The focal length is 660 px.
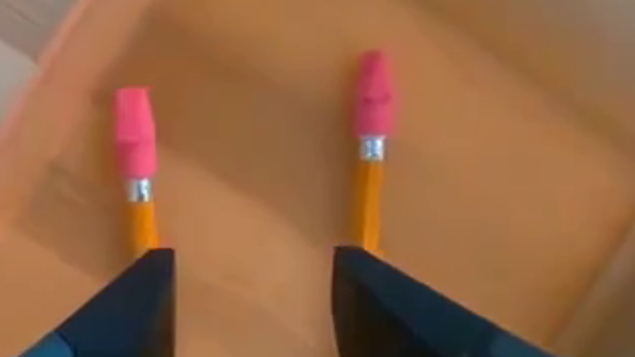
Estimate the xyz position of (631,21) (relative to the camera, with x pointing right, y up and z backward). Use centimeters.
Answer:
(7.0, 3.6, -16.1)

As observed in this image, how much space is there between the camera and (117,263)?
188 mm

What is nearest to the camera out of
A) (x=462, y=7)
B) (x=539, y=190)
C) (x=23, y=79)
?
(x=23, y=79)

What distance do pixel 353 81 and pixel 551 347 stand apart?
0.364 feet

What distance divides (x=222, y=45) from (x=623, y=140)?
0.419ft

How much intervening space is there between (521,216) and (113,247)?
0.420 ft

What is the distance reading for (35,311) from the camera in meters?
0.183

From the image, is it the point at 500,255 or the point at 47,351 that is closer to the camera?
the point at 47,351

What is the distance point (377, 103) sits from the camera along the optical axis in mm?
193

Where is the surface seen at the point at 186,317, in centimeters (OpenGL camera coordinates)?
(-4.0, -4.2, -19.6)

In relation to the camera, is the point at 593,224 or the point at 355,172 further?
the point at 593,224

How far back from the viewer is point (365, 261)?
102 mm

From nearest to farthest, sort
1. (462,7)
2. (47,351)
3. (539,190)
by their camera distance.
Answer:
(47,351) → (462,7) → (539,190)

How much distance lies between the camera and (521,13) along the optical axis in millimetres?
185

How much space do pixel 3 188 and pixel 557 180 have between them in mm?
171

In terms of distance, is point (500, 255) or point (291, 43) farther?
point (500, 255)

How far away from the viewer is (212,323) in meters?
0.199

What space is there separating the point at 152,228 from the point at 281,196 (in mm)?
40

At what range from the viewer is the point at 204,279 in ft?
0.643

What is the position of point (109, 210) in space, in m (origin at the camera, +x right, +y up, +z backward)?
(-0.061, -0.010, -0.185)

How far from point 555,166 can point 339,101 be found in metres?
0.074

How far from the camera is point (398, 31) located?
0.201 m

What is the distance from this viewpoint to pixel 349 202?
8.07 inches
